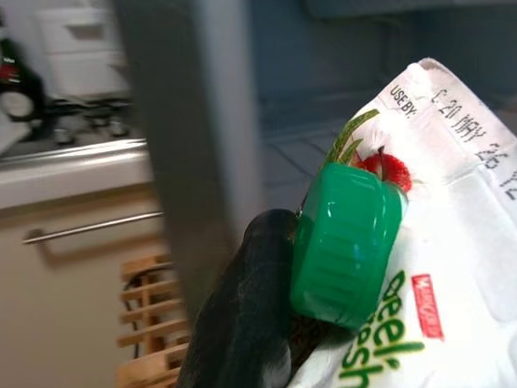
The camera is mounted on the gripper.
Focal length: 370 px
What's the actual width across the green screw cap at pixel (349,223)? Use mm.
17 mm

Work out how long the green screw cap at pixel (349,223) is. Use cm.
2.7 cm

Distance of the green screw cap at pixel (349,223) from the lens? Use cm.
6.1 cm

